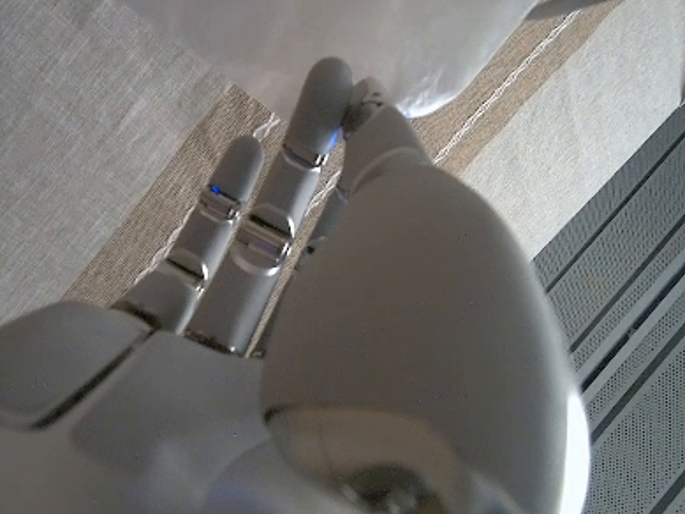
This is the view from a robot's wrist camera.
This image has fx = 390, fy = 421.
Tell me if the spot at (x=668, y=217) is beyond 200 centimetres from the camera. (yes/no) no
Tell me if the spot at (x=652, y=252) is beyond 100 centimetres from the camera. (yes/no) yes
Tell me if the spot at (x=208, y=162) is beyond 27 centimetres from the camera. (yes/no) yes
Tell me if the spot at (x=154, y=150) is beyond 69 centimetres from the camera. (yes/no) no
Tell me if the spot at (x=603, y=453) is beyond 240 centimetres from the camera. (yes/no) no
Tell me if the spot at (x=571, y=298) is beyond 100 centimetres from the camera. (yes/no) yes
